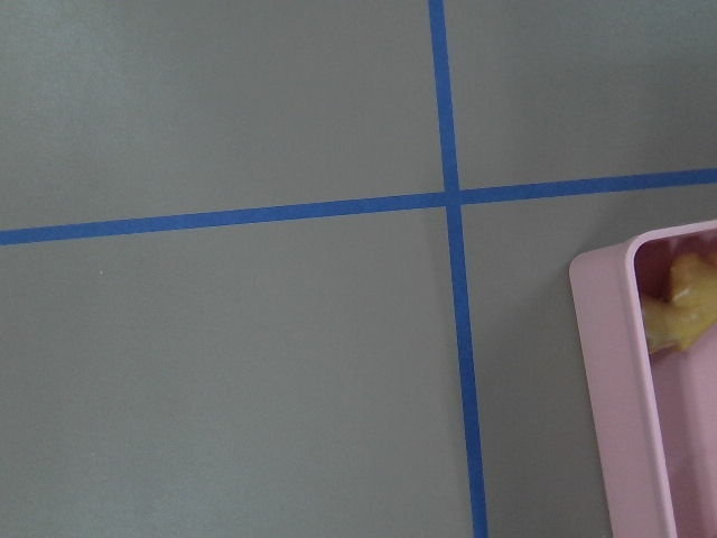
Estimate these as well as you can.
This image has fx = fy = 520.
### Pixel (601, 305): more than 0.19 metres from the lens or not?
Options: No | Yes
Yes

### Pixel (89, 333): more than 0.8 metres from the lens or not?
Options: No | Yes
No

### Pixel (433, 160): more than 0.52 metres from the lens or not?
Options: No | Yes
No

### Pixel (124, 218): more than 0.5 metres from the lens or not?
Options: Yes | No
No

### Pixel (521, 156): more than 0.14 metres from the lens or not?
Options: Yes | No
Yes

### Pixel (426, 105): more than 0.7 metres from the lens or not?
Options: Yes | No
No

